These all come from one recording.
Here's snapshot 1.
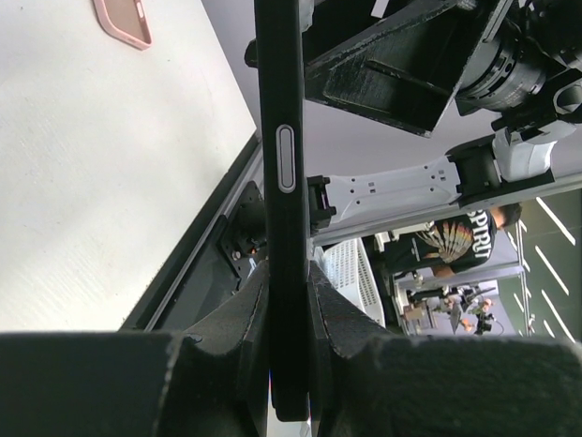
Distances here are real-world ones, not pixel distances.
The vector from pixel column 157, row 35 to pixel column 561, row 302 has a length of 4864 millimeters.
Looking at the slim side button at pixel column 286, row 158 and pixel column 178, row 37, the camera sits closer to the slim side button at pixel column 286, row 158.
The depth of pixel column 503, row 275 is 2985 millimeters.
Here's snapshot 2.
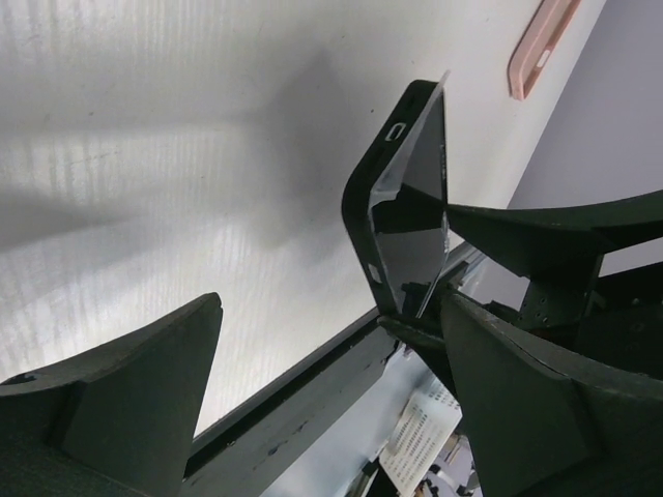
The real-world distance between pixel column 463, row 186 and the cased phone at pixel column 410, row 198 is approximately 298 millimeters.
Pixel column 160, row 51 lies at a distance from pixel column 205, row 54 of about 16 millimeters.
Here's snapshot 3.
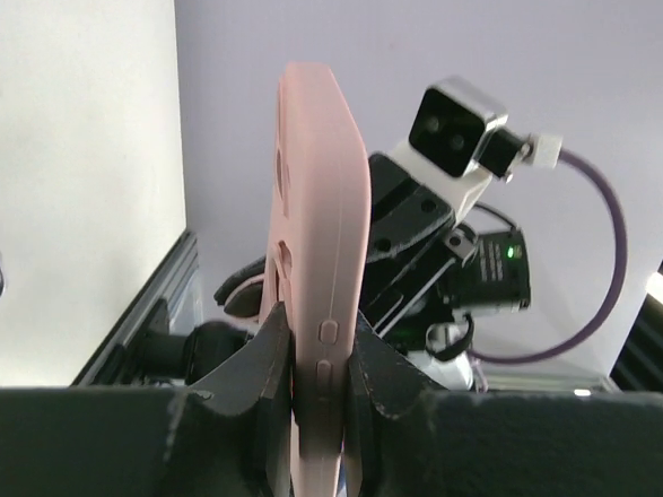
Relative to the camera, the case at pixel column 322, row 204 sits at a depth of 77 millimeters.
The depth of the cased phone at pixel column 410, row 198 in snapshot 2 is 173 millimeters.
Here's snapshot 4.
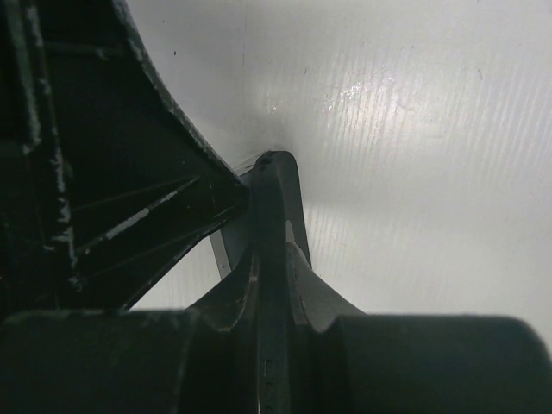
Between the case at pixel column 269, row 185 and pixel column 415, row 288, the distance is 141 millimeters.
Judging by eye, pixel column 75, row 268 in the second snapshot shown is 134 millimeters from the camera.
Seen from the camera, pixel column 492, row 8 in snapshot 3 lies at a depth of 685 millimeters.
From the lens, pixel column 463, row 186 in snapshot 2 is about 446 millimeters away.
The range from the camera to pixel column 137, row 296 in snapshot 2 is 160 millimeters.
